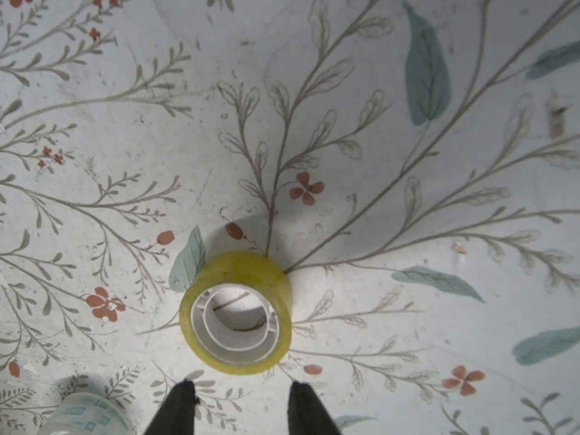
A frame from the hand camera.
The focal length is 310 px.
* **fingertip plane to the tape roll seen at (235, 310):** 4.7 cm.
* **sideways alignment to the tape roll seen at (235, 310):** Left by 0.6 cm.
